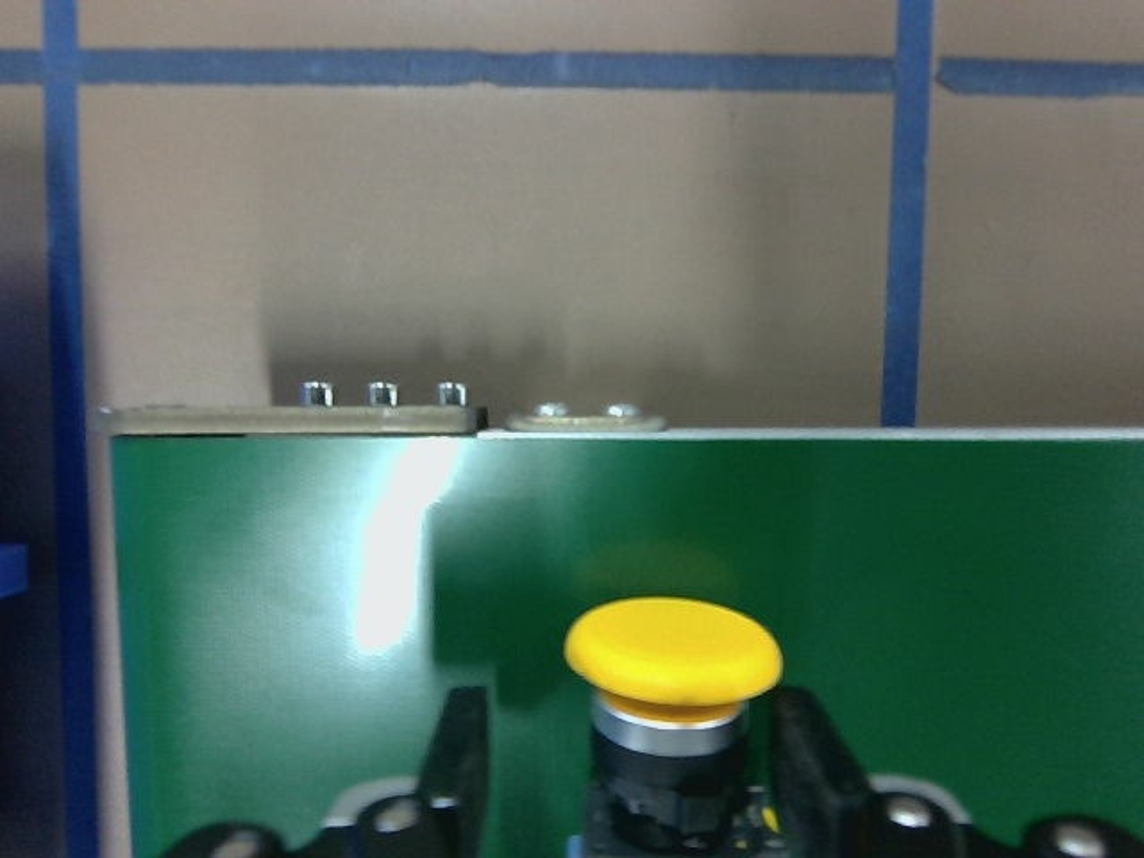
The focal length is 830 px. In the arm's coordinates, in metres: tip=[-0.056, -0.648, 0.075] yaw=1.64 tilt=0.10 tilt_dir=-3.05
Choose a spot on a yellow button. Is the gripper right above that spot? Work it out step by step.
Yellow button: at (662, 651)
Spot straight below the gripper: (641, 729)
Offset right in the picture ≈ 0.002 m
Offset up in the picture ≈ 0.020 m
Picture right, in the arm's axes = (cos(yaw), sin(yaw)) = (cos(1.64), sin(1.64)) = (-0.069, 0.998)
Picture up, in the arm's axes = (-sin(yaw), cos(yaw)) = (-0.998, -0.069)
Move = offset right · picture right + offset up · picture up = 0.002 · (-0.069, 0.998) + 0.020 · (-0.998, -0.069) = (-0.020, 0.001) m
Goal = tip + move = (-0.056, -0.648) + (-0.020, 0.001) = (-0.076, -0.647) m
Distance to move = √((-0.020)² + 0.001²) = 0.02002 m
Lined up (within 0.02 m)? 0.02002 ≥ 0.02, so no
